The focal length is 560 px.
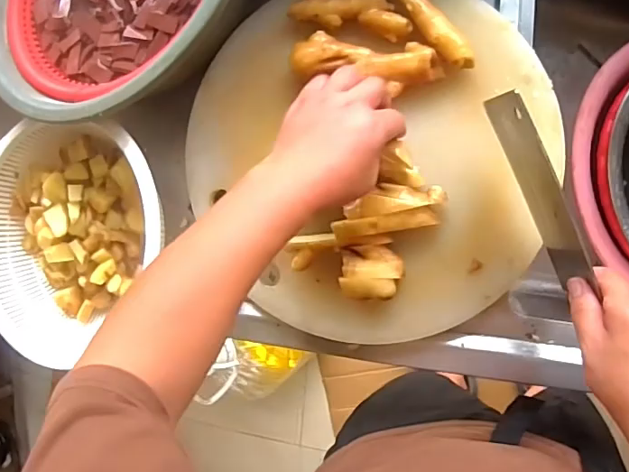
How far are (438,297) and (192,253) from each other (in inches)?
9.84

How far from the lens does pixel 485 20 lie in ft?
1.60

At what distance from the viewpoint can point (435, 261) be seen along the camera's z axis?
1.680 feet

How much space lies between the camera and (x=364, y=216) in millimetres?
497

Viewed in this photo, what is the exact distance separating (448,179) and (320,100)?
150 millimetres

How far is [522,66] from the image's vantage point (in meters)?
0.49

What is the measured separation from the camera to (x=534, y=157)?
1.311 feet

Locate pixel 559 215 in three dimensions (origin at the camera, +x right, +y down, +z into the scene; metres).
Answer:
(0.191, -0.020, 0.409)

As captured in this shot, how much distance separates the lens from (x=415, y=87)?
0.50 metres

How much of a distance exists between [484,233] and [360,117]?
0.17m

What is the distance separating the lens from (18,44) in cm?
54.9

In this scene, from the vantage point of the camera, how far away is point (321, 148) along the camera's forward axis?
0.42 m

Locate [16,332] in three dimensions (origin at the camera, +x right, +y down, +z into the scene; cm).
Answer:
(-34.3, 10.0, 56.7)

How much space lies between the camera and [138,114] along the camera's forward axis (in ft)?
1.79

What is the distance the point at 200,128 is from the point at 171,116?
1.37 inches

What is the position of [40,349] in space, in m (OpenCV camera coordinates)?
(-0.310, 0.119, 0.564)
